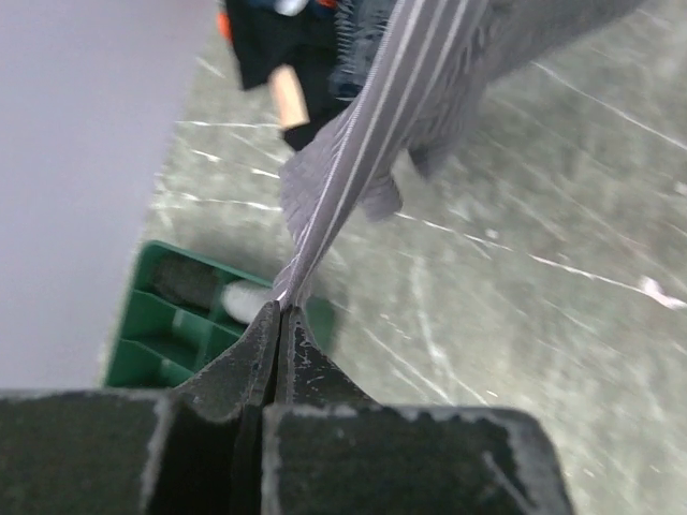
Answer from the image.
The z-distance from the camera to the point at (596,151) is 0.407 m.
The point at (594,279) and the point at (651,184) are 0.087 m apart.
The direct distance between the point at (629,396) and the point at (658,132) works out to 0.211 m.
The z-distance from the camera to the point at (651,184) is 0.388 m.
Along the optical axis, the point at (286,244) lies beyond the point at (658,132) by 0.140 m.
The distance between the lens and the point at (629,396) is 0.378 m.
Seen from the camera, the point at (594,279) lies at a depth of 0.397 m.
